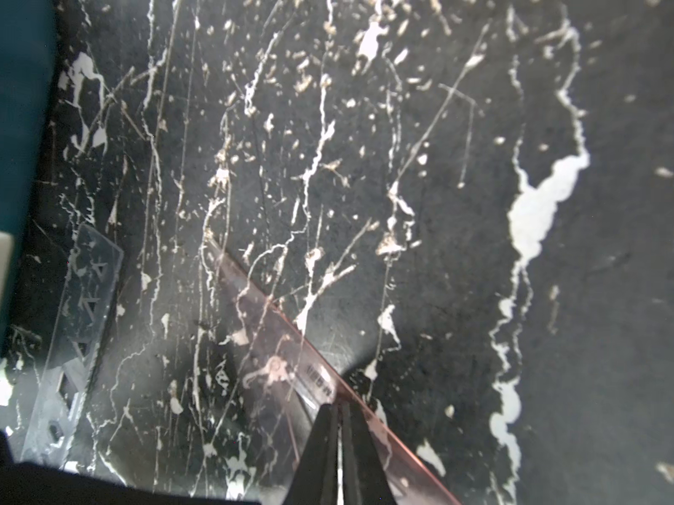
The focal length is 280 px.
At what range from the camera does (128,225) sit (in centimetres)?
13.1

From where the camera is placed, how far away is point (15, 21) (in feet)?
0.441

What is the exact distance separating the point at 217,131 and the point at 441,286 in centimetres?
9.6

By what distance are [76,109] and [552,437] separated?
0.223 meters

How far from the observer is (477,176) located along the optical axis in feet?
0.264

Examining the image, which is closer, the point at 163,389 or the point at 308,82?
the point at 308,82

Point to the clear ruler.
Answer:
(77, 322)

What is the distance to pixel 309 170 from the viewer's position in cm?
9.6

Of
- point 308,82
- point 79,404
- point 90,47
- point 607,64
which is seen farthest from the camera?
point 79,404

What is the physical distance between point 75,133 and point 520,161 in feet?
0.616

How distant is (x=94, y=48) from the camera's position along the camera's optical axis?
128mm

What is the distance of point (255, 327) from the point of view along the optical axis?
0.366ft

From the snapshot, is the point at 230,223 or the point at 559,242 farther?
the point at 230,223

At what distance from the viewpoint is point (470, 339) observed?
0.083 m

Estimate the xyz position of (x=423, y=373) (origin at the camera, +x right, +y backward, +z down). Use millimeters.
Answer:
(27, -87, 35)

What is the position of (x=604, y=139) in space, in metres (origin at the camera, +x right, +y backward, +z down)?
(0.068, -0.070, -0.027)

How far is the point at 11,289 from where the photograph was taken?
16.5 cm

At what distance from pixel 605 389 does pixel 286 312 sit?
0.319ft
